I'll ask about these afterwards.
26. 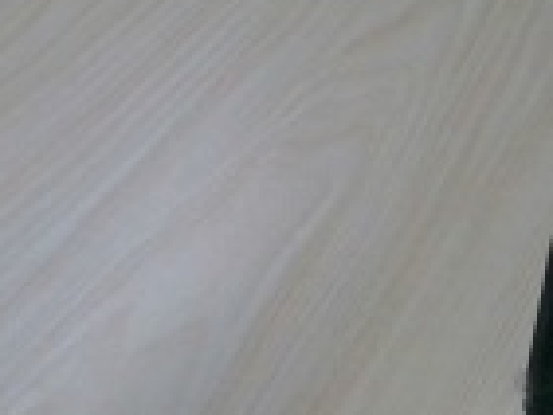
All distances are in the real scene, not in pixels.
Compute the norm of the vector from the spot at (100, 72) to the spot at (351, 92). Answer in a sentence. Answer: The distance from the spot at (100, 72) to the spot at (351, 92) is 3.8 inches.
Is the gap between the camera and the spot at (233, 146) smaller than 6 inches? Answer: no
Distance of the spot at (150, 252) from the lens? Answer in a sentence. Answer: The spot at (150, 252) is at a depth of 11.0 inches.
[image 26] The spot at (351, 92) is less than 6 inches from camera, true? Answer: no
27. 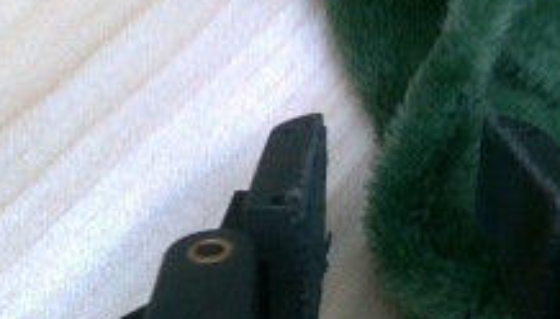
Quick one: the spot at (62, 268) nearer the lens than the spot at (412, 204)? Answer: no
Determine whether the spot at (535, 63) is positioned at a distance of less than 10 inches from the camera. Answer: yes
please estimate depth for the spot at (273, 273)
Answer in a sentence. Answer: In camera coordinates, the spot at (273, 273) has a depth of 3.0 inches.
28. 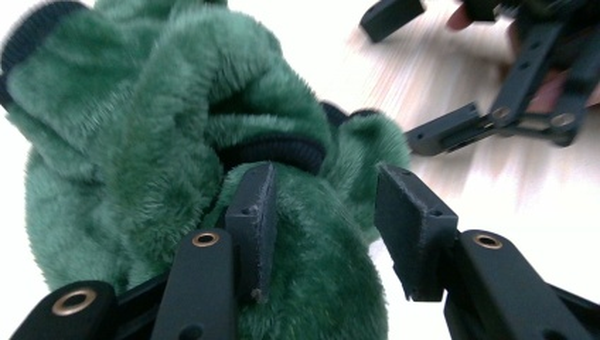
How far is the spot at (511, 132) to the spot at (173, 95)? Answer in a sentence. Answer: The segment joining the spot at (511, 132) and the spot at (173, 95) has a length of 5.9 inches.
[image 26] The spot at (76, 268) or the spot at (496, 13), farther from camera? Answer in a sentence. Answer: Out of the spot at (76, 268) and the spot at (496, 13), the one further from the camera is the spot at (496, 13).
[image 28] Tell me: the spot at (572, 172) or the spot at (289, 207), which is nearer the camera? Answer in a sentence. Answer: From the camera's viewpoint, the closer of the spot at (572, 172) and the spot at (289, 207) is the spot at (289, 207).
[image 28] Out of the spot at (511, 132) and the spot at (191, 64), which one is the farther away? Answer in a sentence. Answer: Between the spot at (511, 132) and the spot at (191, 64), the greater distance from the camera belongs to the spot at (511, 132).
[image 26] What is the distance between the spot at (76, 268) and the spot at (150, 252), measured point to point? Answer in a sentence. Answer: The segment joining the spot at (76, 268) and the spot at (150, 252) has a length of 1.0 inches.
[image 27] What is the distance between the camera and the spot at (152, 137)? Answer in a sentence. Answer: Looking through the camera, the spot at (152, 137) is about 5.3 inches away.
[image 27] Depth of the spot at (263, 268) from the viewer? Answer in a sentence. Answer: The range from the camera to the spot at (263, 268) is 3.0 inches.
